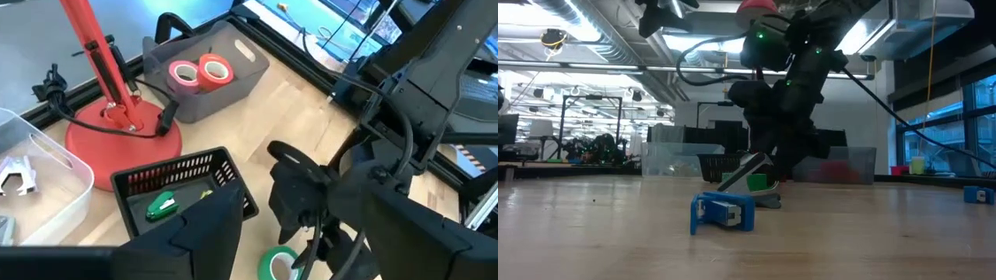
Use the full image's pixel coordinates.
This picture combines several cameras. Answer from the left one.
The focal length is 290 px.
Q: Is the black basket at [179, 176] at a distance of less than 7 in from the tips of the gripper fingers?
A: no
